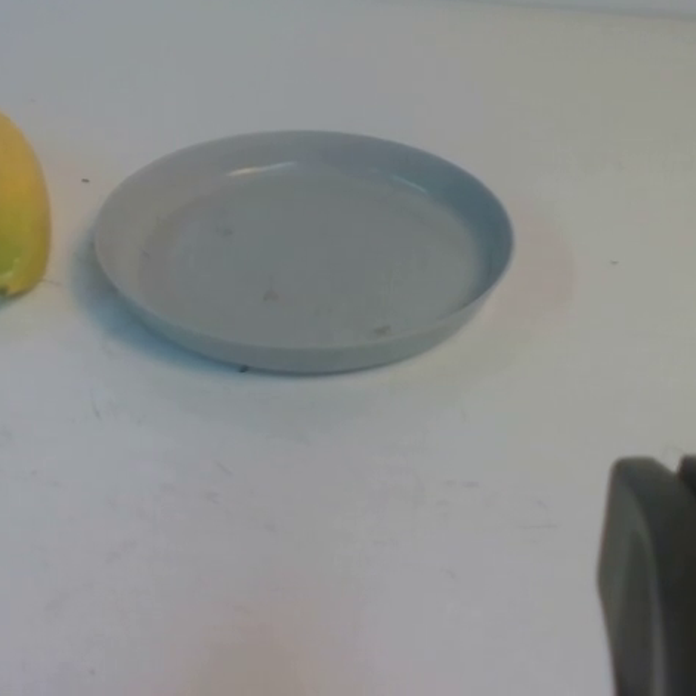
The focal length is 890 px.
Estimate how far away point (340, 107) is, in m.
0.57
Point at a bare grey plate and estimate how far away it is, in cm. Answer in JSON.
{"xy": [460, 209], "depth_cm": 45.3}
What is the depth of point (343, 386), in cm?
35.9
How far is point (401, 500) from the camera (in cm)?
31.3
